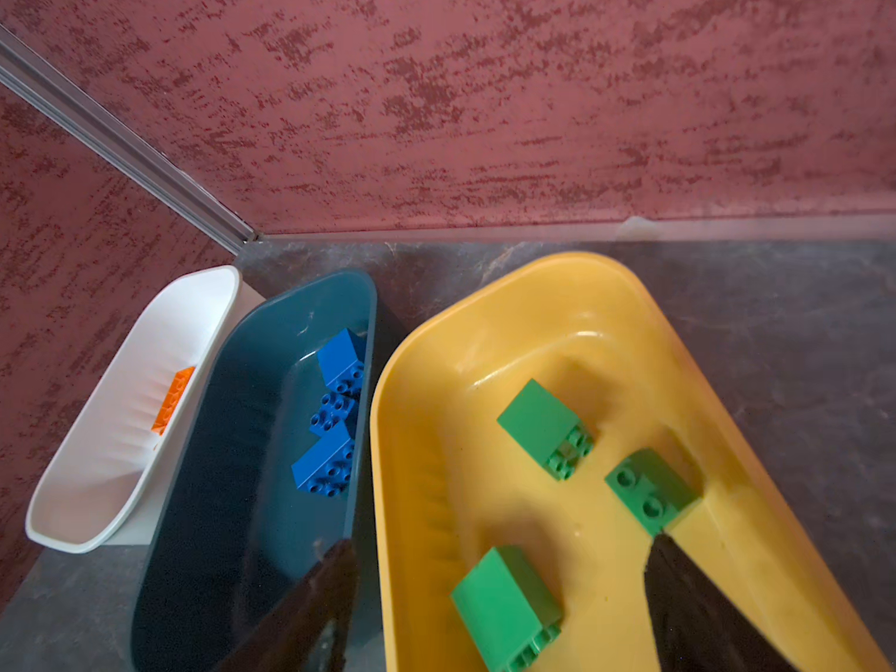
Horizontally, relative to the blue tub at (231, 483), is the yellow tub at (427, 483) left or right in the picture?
right

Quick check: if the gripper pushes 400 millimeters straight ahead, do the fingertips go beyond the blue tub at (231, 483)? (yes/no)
yes

